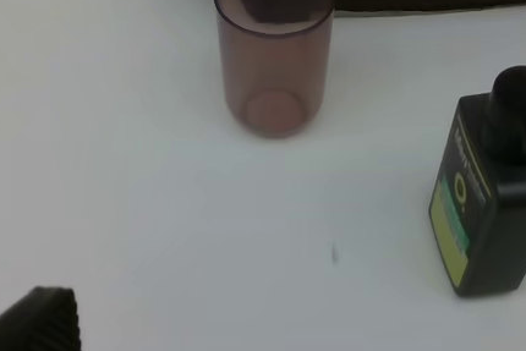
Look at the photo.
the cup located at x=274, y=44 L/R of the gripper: Left
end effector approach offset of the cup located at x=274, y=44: 28.6 centimetres
